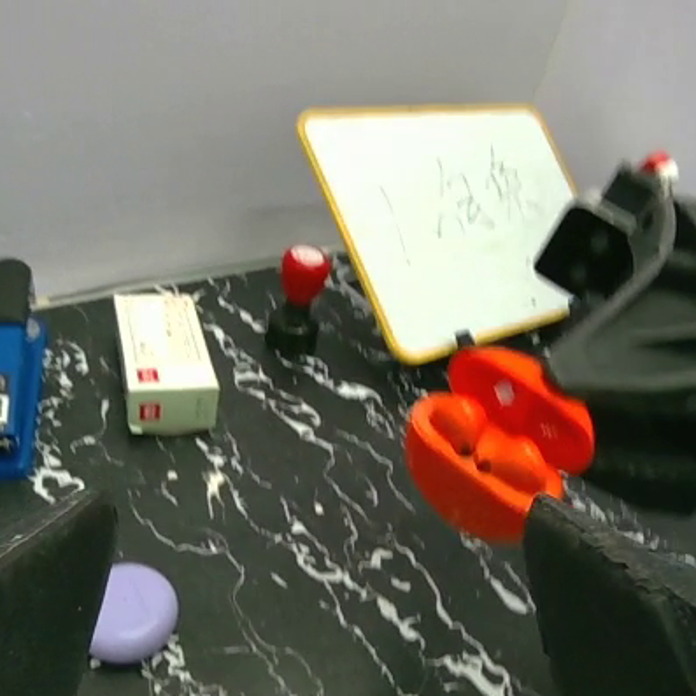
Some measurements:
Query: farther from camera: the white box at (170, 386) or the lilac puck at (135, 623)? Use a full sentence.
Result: Seen from the camera, of the white box at (170, 386) and the lilac puck at (135, 623) the further one is the white box.
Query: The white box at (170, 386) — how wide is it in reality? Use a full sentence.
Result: The real width of the white box at (170, 386) is roughly 5.4 cm.
